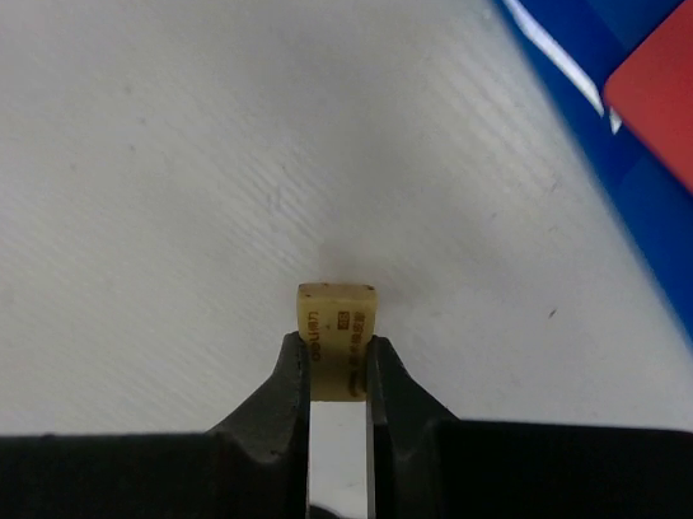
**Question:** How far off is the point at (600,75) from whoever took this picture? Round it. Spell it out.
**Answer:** thirteen centimetres

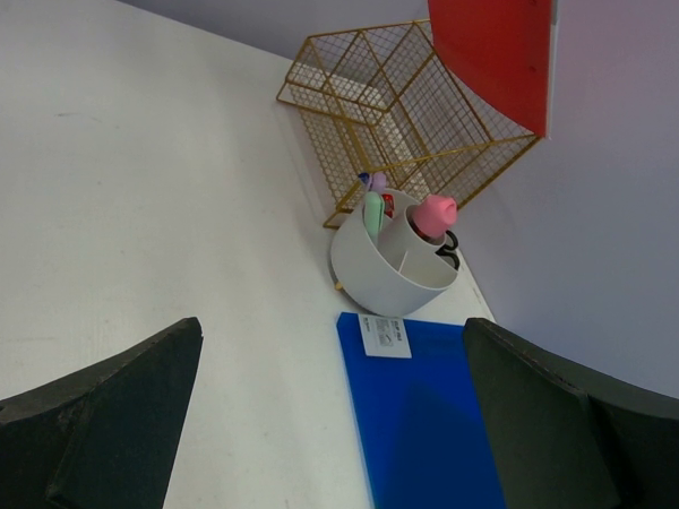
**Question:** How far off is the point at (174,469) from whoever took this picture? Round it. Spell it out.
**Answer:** thirty-four centimetres

